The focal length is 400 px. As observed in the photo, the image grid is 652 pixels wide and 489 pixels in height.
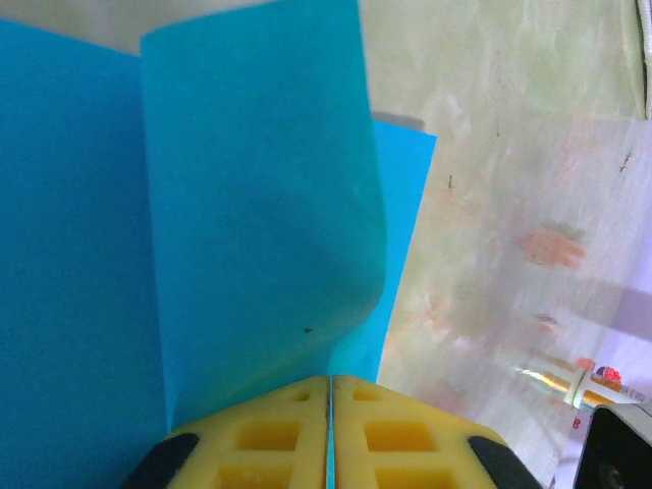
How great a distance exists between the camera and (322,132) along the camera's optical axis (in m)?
0.07

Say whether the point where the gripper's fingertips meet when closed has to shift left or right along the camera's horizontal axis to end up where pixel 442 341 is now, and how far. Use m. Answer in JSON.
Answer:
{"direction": "right", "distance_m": 0.040}

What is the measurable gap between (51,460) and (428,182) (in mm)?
94

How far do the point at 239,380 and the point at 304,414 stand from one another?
0.01 metres

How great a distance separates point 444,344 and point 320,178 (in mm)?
98

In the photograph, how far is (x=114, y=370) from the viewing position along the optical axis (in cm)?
5.7

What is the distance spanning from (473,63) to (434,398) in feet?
0.38

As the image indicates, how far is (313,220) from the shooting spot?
73mm

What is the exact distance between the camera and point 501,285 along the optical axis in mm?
172

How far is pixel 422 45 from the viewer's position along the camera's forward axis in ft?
0.29

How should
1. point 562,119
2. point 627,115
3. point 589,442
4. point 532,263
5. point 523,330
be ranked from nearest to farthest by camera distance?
point 589,442, point 562,119, point 532,263, point 523,330, point 627,115

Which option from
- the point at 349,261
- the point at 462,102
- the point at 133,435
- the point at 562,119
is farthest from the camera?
the point at 562,119

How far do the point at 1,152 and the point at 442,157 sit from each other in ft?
0.30

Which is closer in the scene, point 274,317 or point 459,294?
point 274,317

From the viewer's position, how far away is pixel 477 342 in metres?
0.17

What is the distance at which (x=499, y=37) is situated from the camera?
111 millimetres

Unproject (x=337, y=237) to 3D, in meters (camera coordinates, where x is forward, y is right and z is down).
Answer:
(0.078, 0.002, -0.001)

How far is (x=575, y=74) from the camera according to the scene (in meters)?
0.17

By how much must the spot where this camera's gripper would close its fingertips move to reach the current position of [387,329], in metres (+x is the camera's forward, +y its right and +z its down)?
(0.016, 0.016, -0.006)

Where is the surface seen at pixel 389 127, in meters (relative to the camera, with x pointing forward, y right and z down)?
(0.085, 0.014, -0.025)

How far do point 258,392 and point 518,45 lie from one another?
0.12 m

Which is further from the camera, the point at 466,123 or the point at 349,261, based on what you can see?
the point at 466,123

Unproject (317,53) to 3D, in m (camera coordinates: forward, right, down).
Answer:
(0.063, -0.001, -0.030)

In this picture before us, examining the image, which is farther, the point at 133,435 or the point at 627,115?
the point at 627,115

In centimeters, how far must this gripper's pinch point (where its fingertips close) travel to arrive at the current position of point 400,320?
2.9

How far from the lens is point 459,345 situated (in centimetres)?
15.5

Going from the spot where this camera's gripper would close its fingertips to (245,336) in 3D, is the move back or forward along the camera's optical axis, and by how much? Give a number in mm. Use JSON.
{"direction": "back", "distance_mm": 24}
